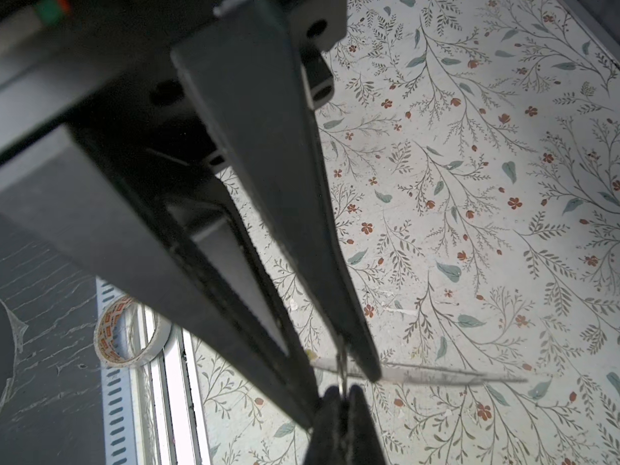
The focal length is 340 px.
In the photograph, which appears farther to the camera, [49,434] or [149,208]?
[49,434]

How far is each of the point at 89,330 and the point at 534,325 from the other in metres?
0.589

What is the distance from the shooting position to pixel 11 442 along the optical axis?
496 millimetres

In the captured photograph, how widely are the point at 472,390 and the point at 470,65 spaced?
442 mm

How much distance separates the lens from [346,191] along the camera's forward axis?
1.606 feet

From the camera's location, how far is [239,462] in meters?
0.416

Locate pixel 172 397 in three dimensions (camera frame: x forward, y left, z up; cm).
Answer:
(46.2, 17.0, -19.4)

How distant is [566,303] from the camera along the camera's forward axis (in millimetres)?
373

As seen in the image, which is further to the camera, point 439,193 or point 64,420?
point 64,420

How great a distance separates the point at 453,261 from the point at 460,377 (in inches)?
5.04

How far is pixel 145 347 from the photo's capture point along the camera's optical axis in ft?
1.532

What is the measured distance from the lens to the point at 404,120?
501 mm

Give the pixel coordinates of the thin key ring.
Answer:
(344, 364)

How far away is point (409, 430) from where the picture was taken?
380 mm

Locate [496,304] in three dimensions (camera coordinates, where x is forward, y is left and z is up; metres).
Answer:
(0.393, -0.230, -0.082)

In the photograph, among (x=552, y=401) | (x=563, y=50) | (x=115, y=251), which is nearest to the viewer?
(x=115, y=251)

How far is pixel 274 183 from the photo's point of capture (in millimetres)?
67

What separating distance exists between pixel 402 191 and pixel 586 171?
0.808ft
